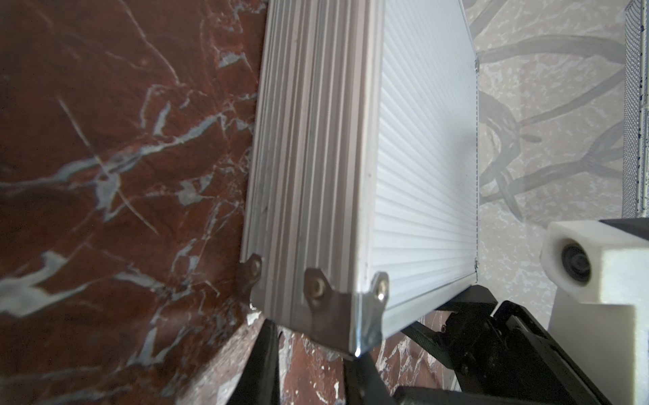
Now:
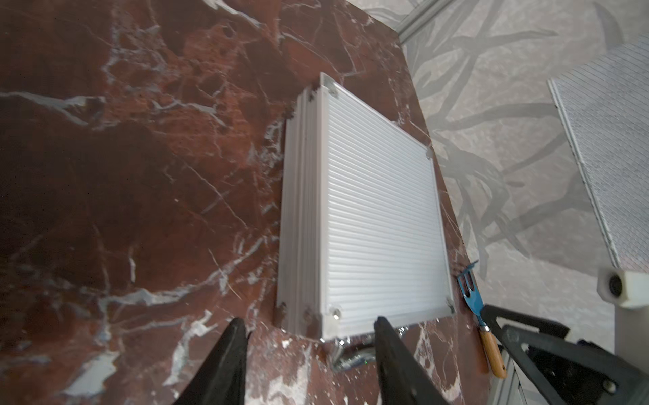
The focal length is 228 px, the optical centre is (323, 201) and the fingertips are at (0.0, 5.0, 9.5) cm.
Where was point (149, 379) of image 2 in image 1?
out of view
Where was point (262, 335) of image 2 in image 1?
[206, 306]
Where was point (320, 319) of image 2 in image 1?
[353, 306]
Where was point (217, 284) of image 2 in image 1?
[93, 195]
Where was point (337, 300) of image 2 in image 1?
[382, 264]
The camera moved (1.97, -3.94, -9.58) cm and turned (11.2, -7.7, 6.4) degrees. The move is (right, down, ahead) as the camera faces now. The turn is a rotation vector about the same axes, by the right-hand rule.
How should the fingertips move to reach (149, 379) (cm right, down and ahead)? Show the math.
In image 1: out of view, so can't triangulate
Depth by eye ≈ 13.6 cm
Right of the camera ≈ -10.4 cm
Down from the camera ≈ 10.0 cm
From the fingertips = (right, down, depth) - fingertips = (-10.4, 10.0, 13.6) - (0.0, 5.0, 9.5) = (-10.4, 5.0, 4.1) cm
If I closed now, would that point be between the fingertips? no
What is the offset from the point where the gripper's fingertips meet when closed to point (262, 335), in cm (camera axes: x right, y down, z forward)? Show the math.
In image 1: (206, 306)
Lens distortion: small, but non-square pixels can throw off triangulation
Depth by eye ≈ 18.3 cm
Right of the camera ≈ -4.9 cm
Down from the camera ≈ 10.1 cm
From the fingertips = (right, down, depth) - fingertips = (-4.9, 10.1, 18.3) - (0.0, 5.0, 9.5) = (-4.9, 5.1, 8.8) cm
If I closed now, would that point be between the fingertips? no
